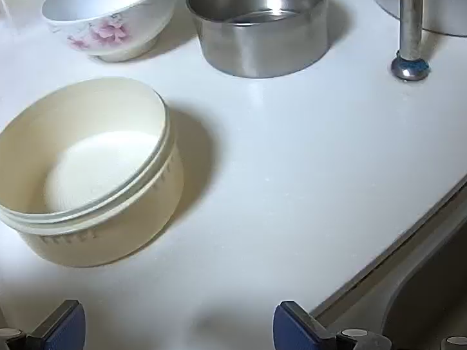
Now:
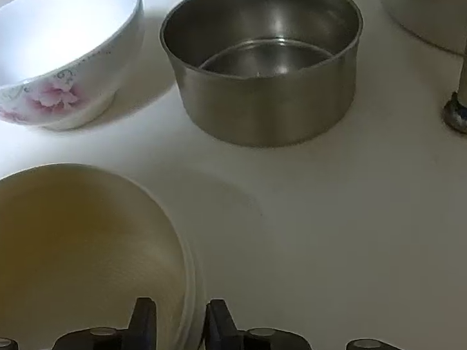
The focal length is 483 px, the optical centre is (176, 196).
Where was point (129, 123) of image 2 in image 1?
[163, 59]
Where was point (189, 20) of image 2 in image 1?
out of view
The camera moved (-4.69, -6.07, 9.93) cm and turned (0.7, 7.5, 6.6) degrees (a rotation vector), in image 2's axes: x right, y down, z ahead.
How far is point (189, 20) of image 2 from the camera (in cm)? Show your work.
In image 1: out of view, so can't triangulate
Depth by eye ≈ 28.0 cm
